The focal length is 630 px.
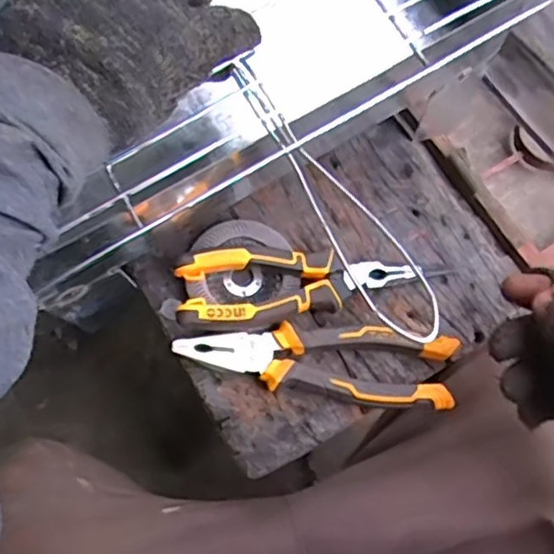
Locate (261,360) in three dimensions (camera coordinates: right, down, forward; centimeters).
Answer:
(-1.1, 5.7, 43.2)

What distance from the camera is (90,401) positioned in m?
0.836

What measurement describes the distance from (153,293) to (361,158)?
19.6cm

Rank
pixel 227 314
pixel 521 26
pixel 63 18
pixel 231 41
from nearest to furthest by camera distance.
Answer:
1. pixel 63 18
2. pixel 231 41
3. pixel 227 314
4. pixel 521 26

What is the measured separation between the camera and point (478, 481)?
453 mm

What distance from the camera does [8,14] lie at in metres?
0.292

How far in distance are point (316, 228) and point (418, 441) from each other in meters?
0.179

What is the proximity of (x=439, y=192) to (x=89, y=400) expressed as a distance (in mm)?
553

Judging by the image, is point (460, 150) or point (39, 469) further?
point (460, 150)

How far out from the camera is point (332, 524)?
1.447ft

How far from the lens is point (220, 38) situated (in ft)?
1.084

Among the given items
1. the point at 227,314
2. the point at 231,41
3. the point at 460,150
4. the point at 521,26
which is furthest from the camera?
the point at 460,150

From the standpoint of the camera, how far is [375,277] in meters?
0.462

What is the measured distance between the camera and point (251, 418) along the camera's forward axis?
1.432 ft

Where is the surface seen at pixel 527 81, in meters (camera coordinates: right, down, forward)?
(0.327, -0.255, 0.829)

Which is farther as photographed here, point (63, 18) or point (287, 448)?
point (287, 448)

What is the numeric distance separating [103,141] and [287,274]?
0.194 meters

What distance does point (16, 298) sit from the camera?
0.754 ft

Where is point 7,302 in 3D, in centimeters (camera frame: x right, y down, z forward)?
(-9.6, 0.9, 22.7)

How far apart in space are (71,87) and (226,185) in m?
0.171

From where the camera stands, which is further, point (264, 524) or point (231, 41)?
point (264, 524)

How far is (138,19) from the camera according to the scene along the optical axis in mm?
295

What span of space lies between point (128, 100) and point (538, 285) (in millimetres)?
252
